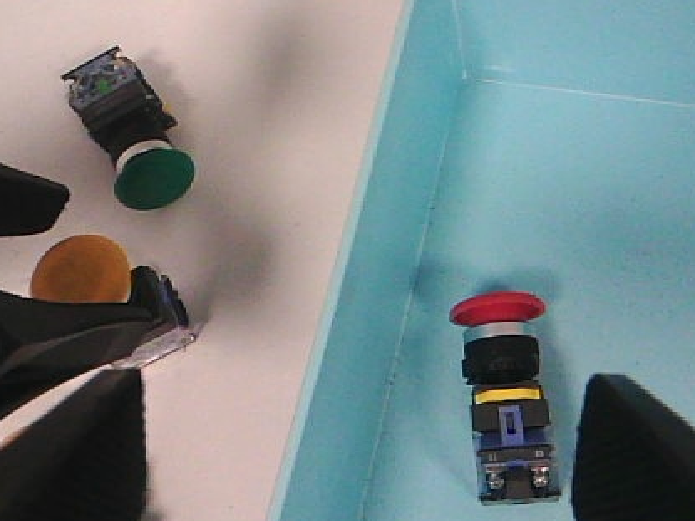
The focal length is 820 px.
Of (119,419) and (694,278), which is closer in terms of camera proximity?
(119,419)

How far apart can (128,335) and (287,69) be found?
18.7 cm

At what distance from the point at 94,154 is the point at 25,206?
0.423 feet

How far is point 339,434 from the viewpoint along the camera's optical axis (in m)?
0.296

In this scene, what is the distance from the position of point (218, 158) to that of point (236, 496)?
164 millimetres

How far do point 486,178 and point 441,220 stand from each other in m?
0.029

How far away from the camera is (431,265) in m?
0.373

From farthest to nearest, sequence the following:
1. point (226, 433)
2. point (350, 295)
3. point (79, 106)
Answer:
point (79, 106)
point (226, 433)
point (350, 295)

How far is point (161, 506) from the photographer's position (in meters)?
0.363

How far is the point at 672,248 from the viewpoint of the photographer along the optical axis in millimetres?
358

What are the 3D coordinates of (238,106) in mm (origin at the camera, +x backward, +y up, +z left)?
(-425, 80, 56)

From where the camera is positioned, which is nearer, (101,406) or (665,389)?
(101,406)

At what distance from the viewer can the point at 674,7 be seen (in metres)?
0.319

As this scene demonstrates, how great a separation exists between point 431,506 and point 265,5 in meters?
0.270

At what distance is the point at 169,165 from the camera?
0.389 metres

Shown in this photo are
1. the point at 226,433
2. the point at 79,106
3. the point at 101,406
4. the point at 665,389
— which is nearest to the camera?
the point at 101,406

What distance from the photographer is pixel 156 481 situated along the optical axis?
0.367 m

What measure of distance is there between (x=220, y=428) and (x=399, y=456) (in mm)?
82

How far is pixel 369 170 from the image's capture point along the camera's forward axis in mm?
282

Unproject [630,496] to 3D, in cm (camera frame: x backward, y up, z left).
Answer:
(-9.8, -2.8, -3.3)

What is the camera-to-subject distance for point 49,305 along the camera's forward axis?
0.266 m

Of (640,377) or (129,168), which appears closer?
(640,377)

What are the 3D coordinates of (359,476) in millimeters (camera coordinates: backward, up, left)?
(-334, -86, -5)
